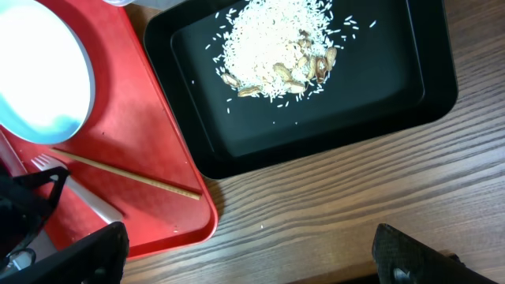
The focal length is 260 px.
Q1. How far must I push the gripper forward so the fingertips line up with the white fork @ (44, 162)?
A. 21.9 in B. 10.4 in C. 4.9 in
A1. B

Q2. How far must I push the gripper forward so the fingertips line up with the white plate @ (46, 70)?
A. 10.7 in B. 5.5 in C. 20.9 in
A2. A

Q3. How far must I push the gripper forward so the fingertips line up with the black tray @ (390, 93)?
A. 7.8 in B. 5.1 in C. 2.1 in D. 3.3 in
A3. A

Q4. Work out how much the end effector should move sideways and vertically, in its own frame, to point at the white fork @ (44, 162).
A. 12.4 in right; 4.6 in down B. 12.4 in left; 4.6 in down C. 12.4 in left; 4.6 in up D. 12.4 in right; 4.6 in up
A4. B

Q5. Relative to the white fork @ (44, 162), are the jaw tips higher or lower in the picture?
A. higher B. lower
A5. B

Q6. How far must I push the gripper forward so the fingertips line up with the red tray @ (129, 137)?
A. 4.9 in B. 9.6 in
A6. B

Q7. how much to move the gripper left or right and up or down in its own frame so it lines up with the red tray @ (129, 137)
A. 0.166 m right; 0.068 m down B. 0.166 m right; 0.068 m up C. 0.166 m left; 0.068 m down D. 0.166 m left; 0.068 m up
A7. C

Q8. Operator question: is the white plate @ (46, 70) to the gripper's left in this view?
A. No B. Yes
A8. B

